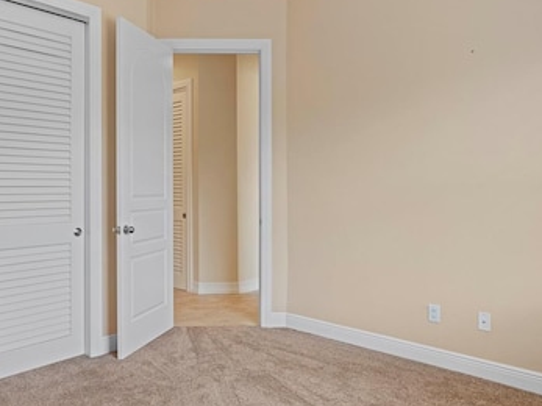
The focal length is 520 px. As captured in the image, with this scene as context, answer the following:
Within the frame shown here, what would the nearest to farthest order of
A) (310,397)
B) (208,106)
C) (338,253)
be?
(310,397) < (338,253) < (208,106)

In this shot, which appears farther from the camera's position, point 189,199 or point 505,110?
point 189,199

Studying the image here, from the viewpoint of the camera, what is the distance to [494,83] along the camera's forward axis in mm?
3083

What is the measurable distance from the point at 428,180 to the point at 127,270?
6.68ft

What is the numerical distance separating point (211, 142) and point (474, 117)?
2860 mm

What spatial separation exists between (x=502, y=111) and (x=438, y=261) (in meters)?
0.98

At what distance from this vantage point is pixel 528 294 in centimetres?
302

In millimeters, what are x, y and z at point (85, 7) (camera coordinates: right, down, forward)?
(-1204, -1269, 3206)

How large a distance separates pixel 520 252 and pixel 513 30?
124cm

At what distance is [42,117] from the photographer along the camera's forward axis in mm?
3076

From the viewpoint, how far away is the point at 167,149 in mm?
3881

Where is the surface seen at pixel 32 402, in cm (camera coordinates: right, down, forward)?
(-124, 103, 261)

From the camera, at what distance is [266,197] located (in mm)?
4148

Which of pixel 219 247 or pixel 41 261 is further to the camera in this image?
pixel 219 247

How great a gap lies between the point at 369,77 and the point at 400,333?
175 cm

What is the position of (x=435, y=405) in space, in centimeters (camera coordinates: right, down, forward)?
(82, 103, 277)

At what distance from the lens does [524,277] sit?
3035 mm

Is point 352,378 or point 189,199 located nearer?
point 352,378

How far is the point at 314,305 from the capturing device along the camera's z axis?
4.05 metres

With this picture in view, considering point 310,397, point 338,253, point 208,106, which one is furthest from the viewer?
point 208,106

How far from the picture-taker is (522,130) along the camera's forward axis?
2.99 meters

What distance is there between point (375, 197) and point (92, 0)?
7.64ft

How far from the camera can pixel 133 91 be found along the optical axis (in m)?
3.41
